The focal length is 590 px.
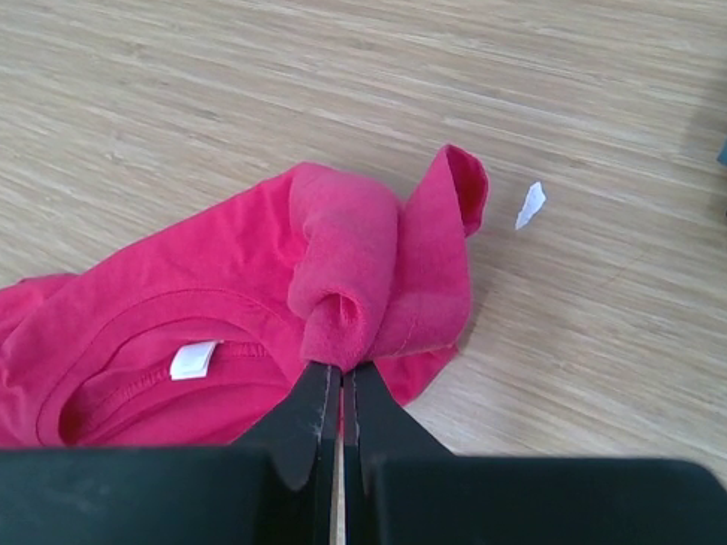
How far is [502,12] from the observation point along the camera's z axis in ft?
1.178

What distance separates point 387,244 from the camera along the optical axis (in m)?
0.170

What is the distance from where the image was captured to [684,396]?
290 mm

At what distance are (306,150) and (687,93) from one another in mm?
220

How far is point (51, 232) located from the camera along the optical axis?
42.6 centimetres

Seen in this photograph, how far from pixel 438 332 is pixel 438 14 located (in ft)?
0.900

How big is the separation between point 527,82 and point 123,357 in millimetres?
301

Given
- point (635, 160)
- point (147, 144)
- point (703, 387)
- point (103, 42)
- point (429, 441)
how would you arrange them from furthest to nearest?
point (103, 42) > point (147, 144) > point (635, 160) > point (703, 387) > point (429, 441)

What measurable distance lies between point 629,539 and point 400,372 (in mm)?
286

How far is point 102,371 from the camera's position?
37.4cm

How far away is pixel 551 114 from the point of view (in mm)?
338

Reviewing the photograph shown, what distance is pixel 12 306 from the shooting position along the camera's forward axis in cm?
39.8

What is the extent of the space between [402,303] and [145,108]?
341mm

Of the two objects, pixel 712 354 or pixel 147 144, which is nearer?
pixel 712 354

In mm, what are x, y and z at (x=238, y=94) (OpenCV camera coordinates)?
(-86, -121, 402)

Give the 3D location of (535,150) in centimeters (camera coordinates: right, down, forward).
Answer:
(9.8, -6.9, 33.7)

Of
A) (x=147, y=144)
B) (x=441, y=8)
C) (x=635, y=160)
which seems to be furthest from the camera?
(x=147, y=144)

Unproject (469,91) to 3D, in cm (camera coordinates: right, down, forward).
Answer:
(6.3, -10.8, 35.5)

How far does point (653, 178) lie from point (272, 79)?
0.800 ft

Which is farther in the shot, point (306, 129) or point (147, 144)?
point (147, 144)

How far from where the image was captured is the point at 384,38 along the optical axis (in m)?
0.378

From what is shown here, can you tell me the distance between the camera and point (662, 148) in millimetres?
318

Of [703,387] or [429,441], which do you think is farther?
[703,387]
